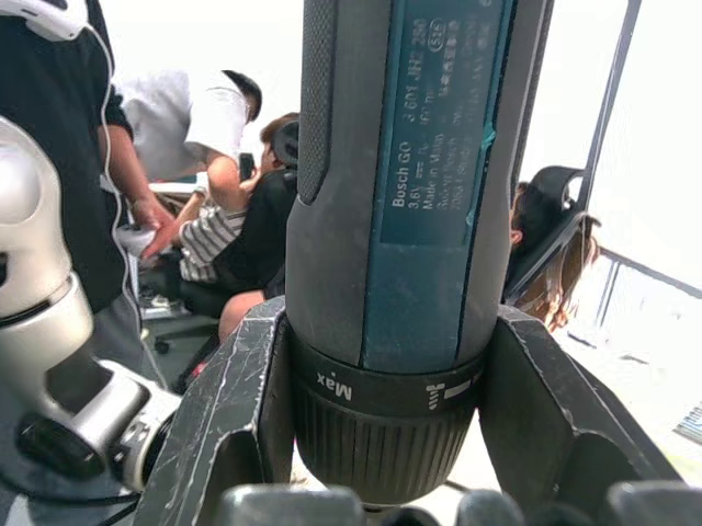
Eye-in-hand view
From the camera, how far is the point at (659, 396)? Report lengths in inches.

20.6in

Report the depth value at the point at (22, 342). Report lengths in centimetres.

24.3cm

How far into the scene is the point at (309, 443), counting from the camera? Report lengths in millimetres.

84mm

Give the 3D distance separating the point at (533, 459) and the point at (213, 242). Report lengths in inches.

56.9in

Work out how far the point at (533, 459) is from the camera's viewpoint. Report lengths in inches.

2.6in

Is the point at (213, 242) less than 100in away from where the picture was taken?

Yes

